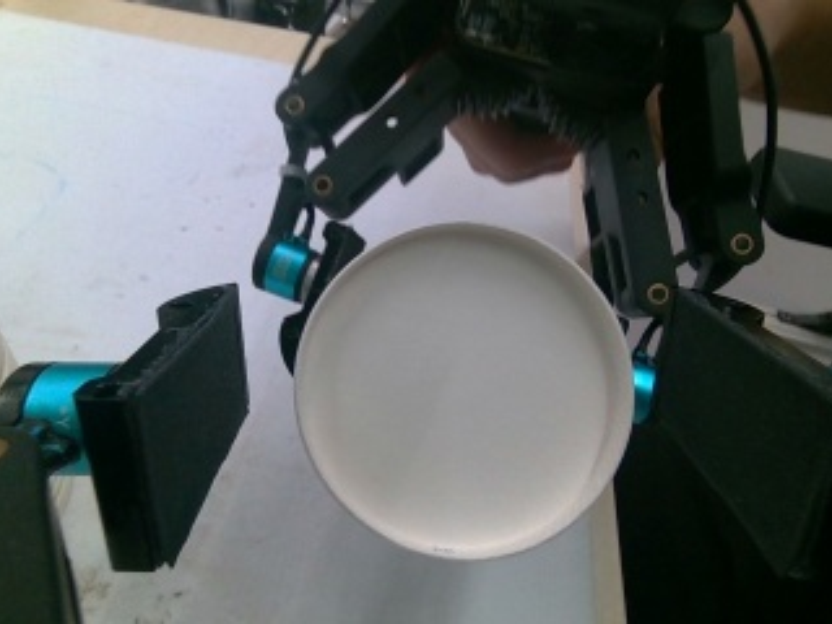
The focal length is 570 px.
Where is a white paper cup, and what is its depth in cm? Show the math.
Pixel: (464, 373)
Endpoints: (297, 391), (630, 391)
Size in the image = 630 - 297 = 333 px
Physical size: about 5.2 cm
Distance from the camera = focal length * physical size / size in the image = 570 * 5.2 / 333 = 8.9 cm
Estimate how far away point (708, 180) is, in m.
0.136
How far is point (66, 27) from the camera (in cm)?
47.5
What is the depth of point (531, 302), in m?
0.088
